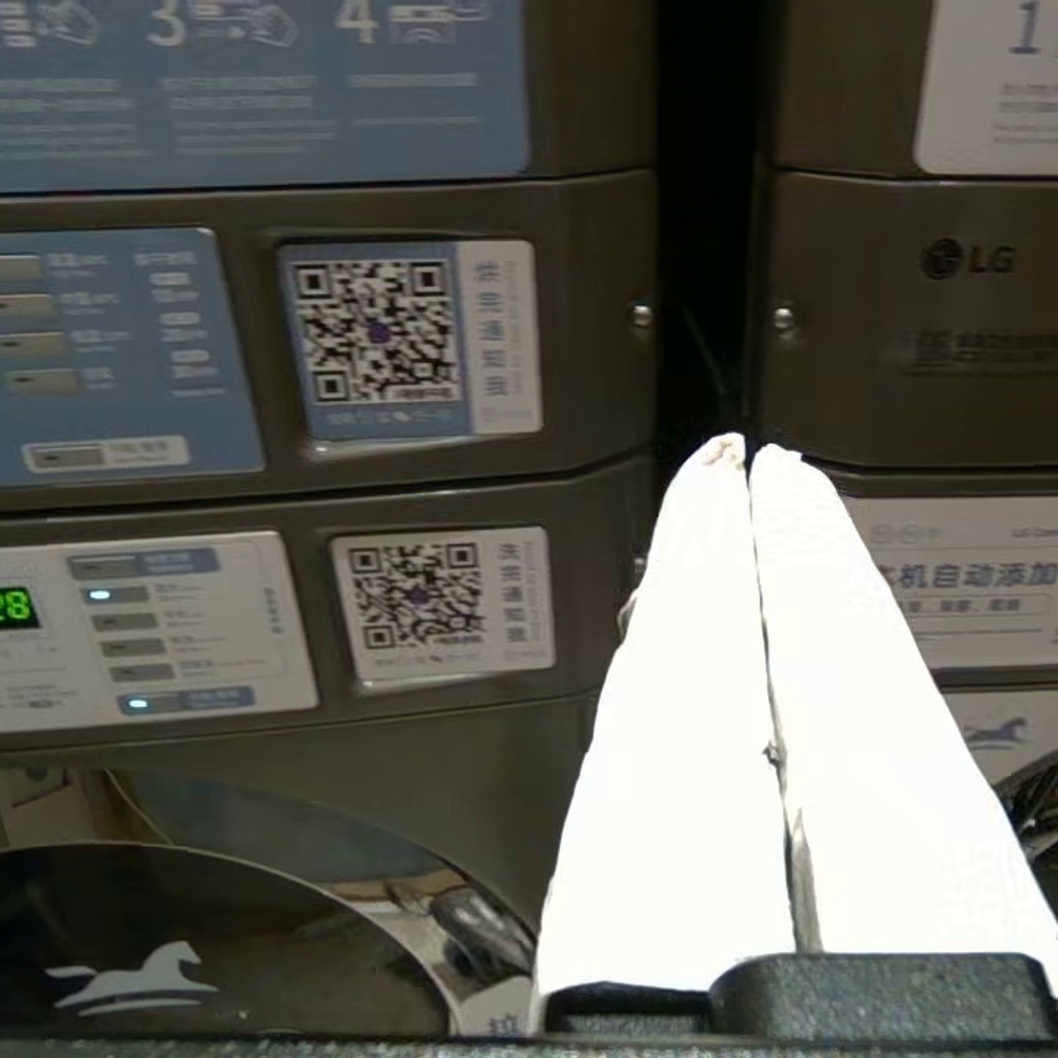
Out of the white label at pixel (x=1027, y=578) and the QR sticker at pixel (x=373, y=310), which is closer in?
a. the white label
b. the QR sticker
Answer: b
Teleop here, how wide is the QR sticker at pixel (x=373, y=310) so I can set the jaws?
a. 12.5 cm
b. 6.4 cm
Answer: b
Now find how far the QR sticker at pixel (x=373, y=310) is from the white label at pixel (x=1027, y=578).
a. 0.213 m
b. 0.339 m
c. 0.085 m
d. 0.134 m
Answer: b
